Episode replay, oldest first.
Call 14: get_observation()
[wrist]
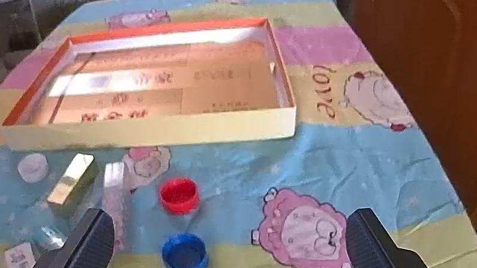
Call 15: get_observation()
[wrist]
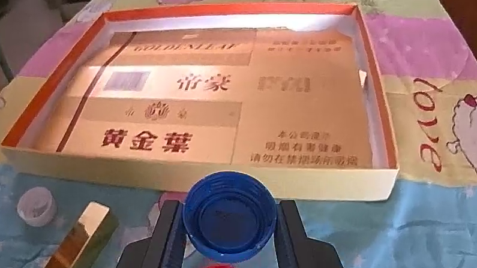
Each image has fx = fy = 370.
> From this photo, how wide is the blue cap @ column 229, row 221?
31 millimeters
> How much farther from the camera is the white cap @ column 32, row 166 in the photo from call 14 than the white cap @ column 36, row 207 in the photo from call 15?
71 millimeters
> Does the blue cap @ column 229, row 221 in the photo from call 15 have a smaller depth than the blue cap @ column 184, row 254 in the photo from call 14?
yep
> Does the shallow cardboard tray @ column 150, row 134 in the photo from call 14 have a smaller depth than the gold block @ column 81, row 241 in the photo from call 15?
nope
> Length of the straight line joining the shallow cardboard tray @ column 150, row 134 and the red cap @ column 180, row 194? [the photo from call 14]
74 millimeters
